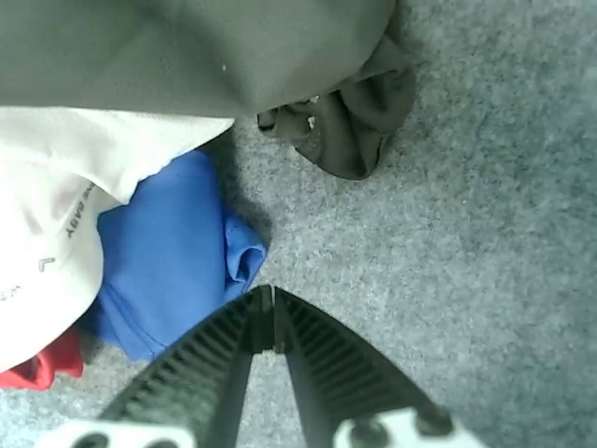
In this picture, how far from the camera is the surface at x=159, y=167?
~5.8 in
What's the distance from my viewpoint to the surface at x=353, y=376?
~3.6 in
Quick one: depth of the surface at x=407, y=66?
~5.6 in
